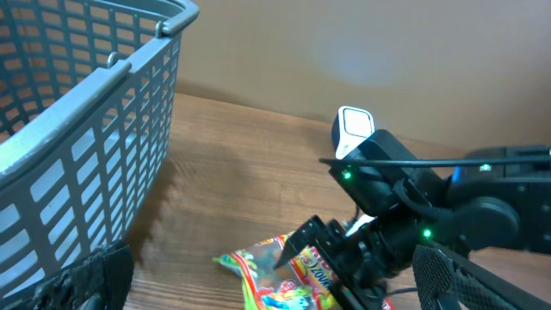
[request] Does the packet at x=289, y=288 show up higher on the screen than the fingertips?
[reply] No.
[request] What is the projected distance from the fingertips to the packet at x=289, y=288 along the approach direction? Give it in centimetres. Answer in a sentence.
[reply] The approach depth from the fingertips to the packet at x=289, y=288 is about 18.1 centimetres.
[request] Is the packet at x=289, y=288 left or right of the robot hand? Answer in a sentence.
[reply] With the gripper as reference, the packet at x=289, y=288 sits to the right.
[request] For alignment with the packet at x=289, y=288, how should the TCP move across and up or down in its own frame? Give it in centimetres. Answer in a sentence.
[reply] The sideways and vertical offset from the gripper's axis to the packet at x=289, y=288 is 1.8 centimetres to the right and 24.5 centimetres down.
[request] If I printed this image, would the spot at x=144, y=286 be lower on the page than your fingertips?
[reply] Yes.
